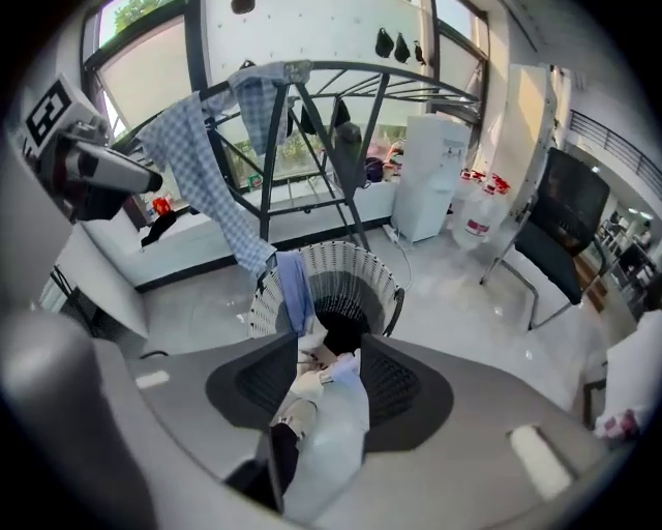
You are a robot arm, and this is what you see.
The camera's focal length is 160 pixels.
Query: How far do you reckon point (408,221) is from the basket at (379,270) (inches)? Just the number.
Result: 30.7
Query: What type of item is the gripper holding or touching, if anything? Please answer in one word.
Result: Clothing
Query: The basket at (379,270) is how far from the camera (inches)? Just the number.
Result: 19.2
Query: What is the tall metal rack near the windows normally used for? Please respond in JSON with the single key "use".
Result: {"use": "hanging clothes to dry"}
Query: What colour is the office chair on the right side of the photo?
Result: Black
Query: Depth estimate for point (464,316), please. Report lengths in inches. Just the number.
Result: 27.5
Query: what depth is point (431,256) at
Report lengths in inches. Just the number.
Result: 40.1
